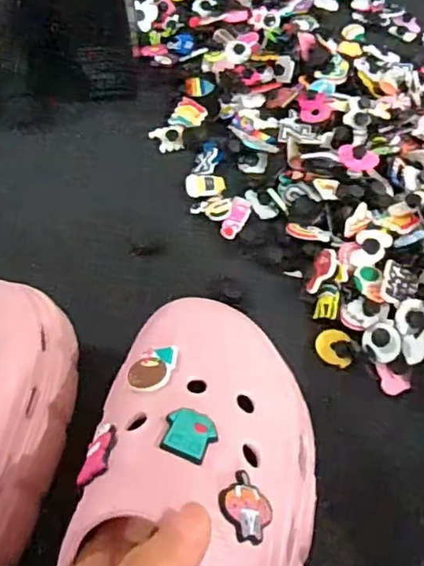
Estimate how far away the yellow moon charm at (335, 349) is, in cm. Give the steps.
Edges: (333, 328), (333, 367)
Physical size ≈ 2.4 cm
Size in pixels = 367 - 328 = 39 px
Focal length ≈ 570 px
Depth = focal length × physical size / size in pixels = 570 × 2.4 / 39 = 35.1 cm
